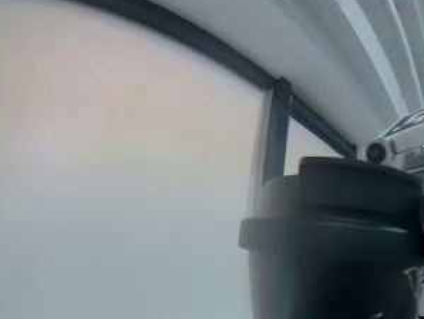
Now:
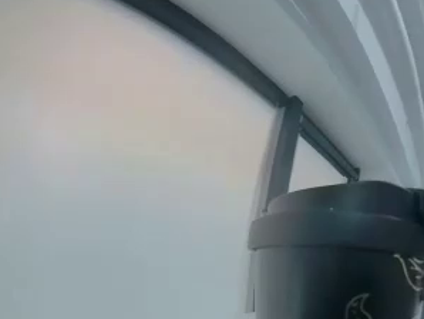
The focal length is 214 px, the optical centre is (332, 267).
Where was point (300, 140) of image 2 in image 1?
[292, 121]
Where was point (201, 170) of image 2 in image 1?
[193, 163]
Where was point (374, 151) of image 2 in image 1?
[369, 126]
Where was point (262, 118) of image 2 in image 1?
[251, 104]
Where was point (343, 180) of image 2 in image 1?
[339, 157]
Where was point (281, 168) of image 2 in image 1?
[274, 150]
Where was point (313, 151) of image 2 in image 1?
[306, 131]
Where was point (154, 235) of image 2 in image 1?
[154, 234]
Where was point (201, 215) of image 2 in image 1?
[198, 209]
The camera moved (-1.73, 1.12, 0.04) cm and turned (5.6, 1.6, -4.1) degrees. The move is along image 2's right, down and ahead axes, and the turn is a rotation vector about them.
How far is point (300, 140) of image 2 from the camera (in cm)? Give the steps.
Same point in image 1: (292, 121)
Lens distortion: too large to triangulate
Depth by eye ~ 118.8 cm
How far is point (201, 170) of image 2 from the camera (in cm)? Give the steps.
Same point in image 1: (193, 163)
Lens distortion: too large to triangulate
Depth by eye ~ 71.5 cm
